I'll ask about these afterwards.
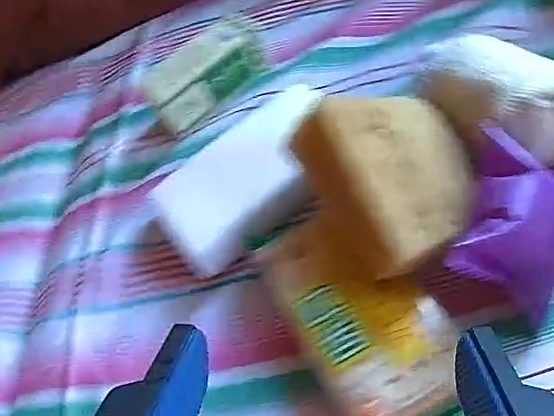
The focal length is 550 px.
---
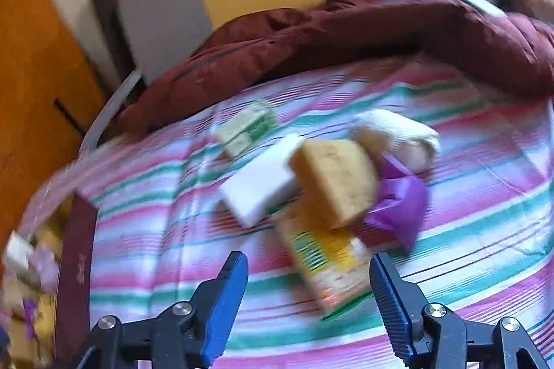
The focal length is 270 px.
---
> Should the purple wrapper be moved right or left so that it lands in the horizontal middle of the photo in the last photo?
Left
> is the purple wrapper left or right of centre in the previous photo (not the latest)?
Right
